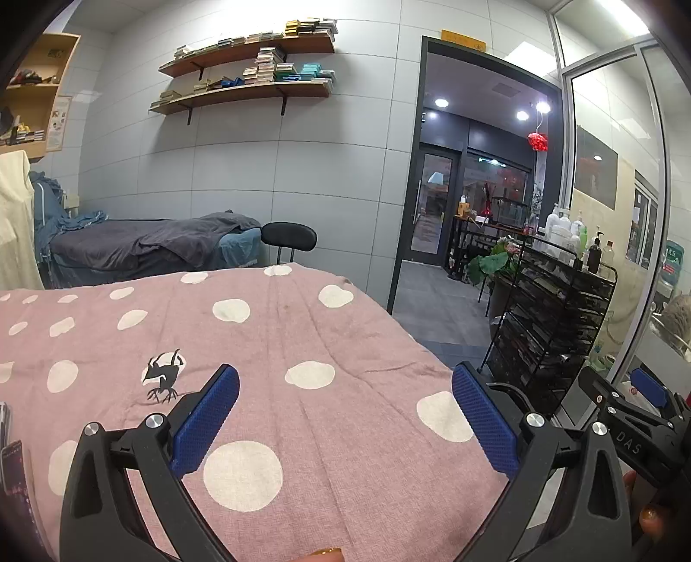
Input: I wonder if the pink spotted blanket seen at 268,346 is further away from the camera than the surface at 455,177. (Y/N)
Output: N
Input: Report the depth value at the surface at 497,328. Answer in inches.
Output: About 55.4 inches
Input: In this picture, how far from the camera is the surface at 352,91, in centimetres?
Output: About 114.5 centimetres
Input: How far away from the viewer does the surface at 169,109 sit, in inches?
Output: About 44.8 inches
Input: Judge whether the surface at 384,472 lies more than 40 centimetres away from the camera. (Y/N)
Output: N
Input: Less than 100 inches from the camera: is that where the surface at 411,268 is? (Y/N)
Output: N
